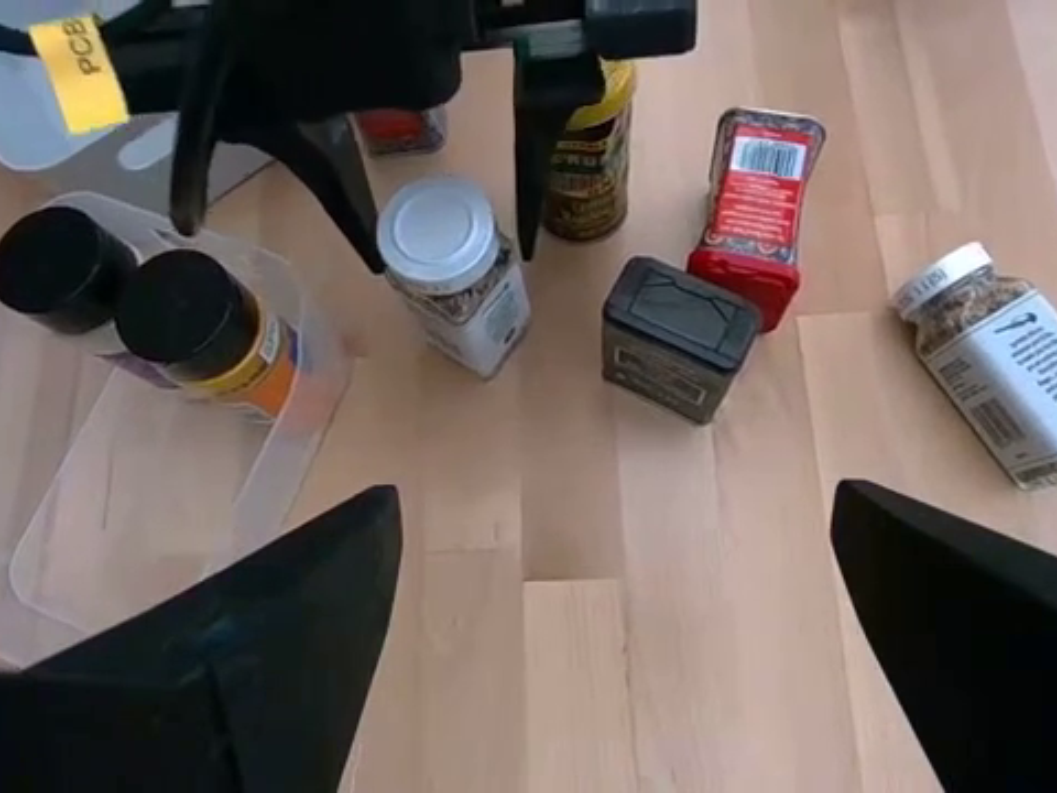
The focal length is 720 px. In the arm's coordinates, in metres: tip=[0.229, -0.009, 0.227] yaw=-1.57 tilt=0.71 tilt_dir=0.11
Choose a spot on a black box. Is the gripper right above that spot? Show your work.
Black box: at (677, 322)
Going straight down, the gripper lands at: (612, 605)
Offset right in the picture ≈ 0.028 m
Offset up in the picture ≈ 0.101 m
Picture right, in the arm's axes = (cos(yaw), sin(yaw)) = (cos(-1.57), sin(-1.57)) = (0.001, -1.000)
Picture up, in the arm's axes = (-sin(yaw), cos(yaw)) = (1.000, 0.001)
Move = offset right × picture right + offset up × picture up = 0.028 × (0.001, -1.000) + 0.101 × (1.000, 0.001) = (0.101, -0.028) m
New position = tip + move = (0.229, -0.009) + (0.101, -0.028) = (0.330, -0.037) m
Length of the move = √(0.101² + (-0.028)²) = 0.105 m
Lined up (within 0.02 m)? 0.105 ≥ 0.02, so no
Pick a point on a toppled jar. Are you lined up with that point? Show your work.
Toppled jar: at (1029, 386)
Going straight down, the gripper lands at: (612, 605)
Offset right in the picture ≈ 0.177 m
Offset up in the picture ≈ 0.085 m
Picture right, in the arm's axes = (cos(yaw), sin(yaw)) = (cos(-1.57), sin(-1.57)) = (0.001, -1.000)
Picture up, in the arm's axes = (-sin(yaw), cos(yaw)) = (1.000, 0.001)
Move = offset right × picture right + offset up × picture up = 0.177 × (0.001, -1.000) + 0.085 × (1.000, 0.001) = (0.085, -0.177) m
New position = tip + move = (0.229, -0.009) + (0.085, -0.177) = (0.314, -0.186) m
Length of the move = √(0.085² + (-0.177)²) = 0.196 m
Lined up (within 0.02 m)? 0.196 ≥ 0.02, so no
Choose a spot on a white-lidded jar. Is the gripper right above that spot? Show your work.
White-lidded jar: at (452, 261)
Going straight down, the gripper lands at: (612, 605)
Offset right in the picture ≈ -0.056 m
Offset up in the picture ≈ 0.116 m
Picture right, in the arm's axes = (cos(yaw), sin(yaw)) = (cos(-1.57), sin(-1.57)) = (0.001, -1.000)
Picture up, in the arm's axes = (-sin(yaw), cos(yaw)) = (1.000, 0.001)
Move = offset right × picture right + offset up × picture up = -0.056 × (0.001, -1.000) + 0.116 × (1.000, 0.001) = (0.116, 0.056) m
New position = tip + move = (0.229, -0.009) + (0.116, 0.056) = (0.345, 0.047) m
Length of the move = √(0.116² + 0.056²) = 0.129 m
Lined up (within 0.02 m)? 0.129 ≥ 0.02, so no
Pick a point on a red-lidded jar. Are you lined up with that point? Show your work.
Red-lidded jar: at (741, 261)
Going straight down, the gripper lands at: (612, 605)
Offset right in the picture ≈ 0.057 m
Offset up in the picture ≈ 0.134 m
Picture right, in the arm's axes = (cos(yaw), sin(yaw)) = (cos(-1.57), sin(-1.57)) = (0.001, -1.000)
Picture up, in the arm's axes = (-sin(yaw), cos(yaw)) = (1.000, 0.001)
Move = offset right × picture right + offset up × picture up = 0.057 × (0.001, -1.000) + 0.134 × (1.000, 0.001) = (0.134, -0.057) m
New position = tip + move = (0.229, -0.009) + (0.134, -0.057) = (0.363, -0.066) m
Length of the move = √(0.134² + (-0.057)²) = 0.146 m
Lined up (within 0.02 m)? 0.146 ≥ 0.02, so no
